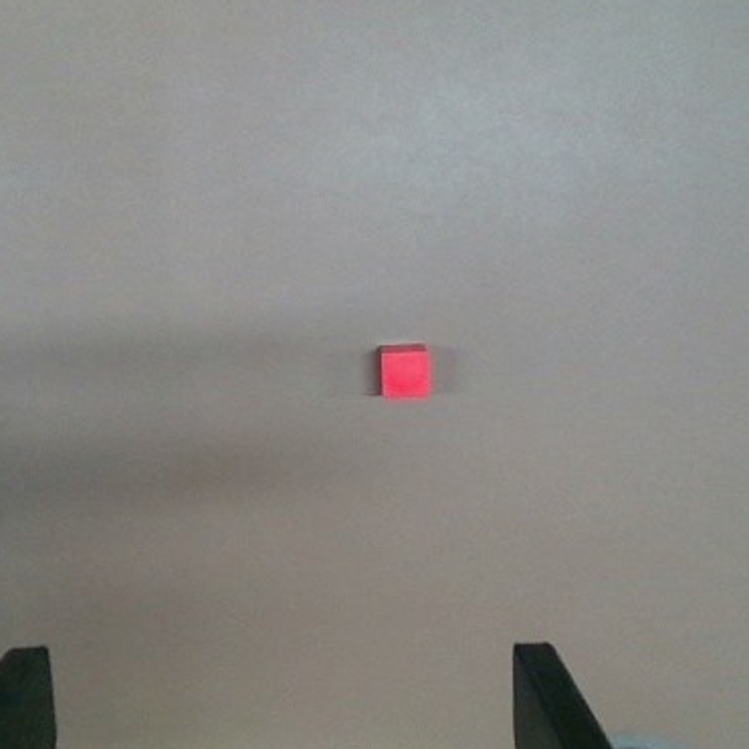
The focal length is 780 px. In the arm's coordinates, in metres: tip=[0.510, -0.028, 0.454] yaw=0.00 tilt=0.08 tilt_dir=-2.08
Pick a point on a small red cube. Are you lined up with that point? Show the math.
Small red cube: pixel (404, 364)
Going straight down, the gripper lands at: (337, 341)
Error right in the picture ≈ 0.051 m
Error up in the picture ≈ -0.012 m
Picture right, in the arm's axes = (cos(yaw), sin(yaw)) = (cos(0.00), sin(0.00)) = (1.000, 0.000)
Picture up, in the arm's axes = (-sin(yaw), cos(yaw)) = (0.000, 1.000)
Move = error right × picture right + error up × picture up = 0.051 × (1.000, 0.000) + (-0.012) × (0.000, 1.000) = (0.051, -0.012) m
Target = tip + move = (0.510, -0.028) + (0.051, -0.012) = (0.561, -0.040) m
Length of the move = √(0.051² + (-0.012)²) = 0.052 m
Lined up (within 0.02 m)? 0.052 ≥ 0.02, so no
